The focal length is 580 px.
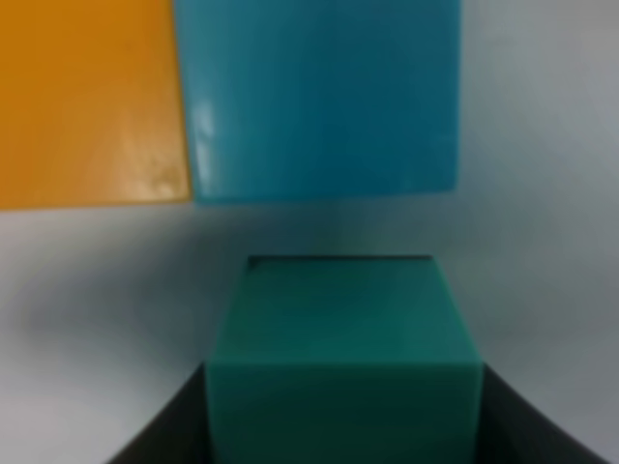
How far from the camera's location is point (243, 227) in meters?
0.147

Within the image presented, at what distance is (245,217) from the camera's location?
0.478 feet

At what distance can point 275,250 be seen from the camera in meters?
0.147

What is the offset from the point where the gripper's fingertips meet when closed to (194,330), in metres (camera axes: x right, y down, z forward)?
(-0.034, -0.006, 0.035)

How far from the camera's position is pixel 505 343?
150 mm

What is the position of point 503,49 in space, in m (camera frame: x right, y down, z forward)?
(0.044, -0.042, 0.132)

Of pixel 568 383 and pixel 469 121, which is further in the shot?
pixel 469 121

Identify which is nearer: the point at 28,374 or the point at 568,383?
the point at 568,383

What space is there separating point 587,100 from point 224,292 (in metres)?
0.099

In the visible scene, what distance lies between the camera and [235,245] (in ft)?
0.485

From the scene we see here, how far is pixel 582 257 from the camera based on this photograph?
0.478ft

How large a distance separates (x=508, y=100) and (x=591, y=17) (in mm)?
25

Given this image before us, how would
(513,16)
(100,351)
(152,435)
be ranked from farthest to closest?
(100,351) > (513,16) > (152,435)

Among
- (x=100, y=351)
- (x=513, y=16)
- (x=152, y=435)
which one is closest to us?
(x=152, y=435)

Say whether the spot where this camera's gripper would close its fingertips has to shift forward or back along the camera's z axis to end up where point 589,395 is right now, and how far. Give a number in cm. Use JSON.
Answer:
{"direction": "back", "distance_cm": 2.3}

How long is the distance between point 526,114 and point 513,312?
0.160 ft

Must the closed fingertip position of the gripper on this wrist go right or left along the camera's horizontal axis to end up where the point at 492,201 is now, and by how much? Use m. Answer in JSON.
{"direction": "right", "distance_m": 0.040}

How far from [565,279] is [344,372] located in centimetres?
7.6

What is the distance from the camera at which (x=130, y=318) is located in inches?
6.06

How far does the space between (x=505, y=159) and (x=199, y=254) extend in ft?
0.257

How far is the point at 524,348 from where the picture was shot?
0.493ft

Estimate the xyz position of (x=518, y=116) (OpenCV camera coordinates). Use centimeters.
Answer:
(4.9, -2.8, 13.6)

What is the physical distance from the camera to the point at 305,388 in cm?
10.0

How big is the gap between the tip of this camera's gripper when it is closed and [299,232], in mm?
41

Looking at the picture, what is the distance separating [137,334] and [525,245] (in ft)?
0.334

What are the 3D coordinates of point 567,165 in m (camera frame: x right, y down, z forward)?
(0.062, -0.017, 0.140)
